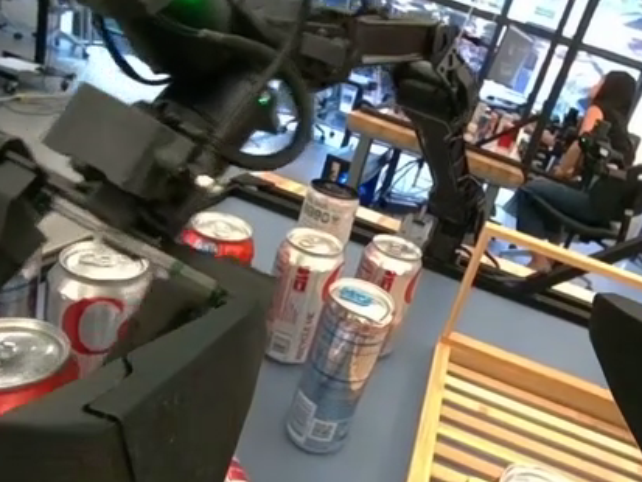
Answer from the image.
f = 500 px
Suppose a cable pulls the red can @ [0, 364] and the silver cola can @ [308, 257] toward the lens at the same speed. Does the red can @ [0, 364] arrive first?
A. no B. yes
B.
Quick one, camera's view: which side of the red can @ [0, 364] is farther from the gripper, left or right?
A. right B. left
B.
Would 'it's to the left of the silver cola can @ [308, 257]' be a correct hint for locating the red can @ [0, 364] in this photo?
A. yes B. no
A.
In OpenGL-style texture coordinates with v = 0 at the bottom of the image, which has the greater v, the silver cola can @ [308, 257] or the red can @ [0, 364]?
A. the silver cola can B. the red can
A.
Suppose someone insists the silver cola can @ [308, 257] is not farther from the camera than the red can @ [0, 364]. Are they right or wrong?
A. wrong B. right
A.
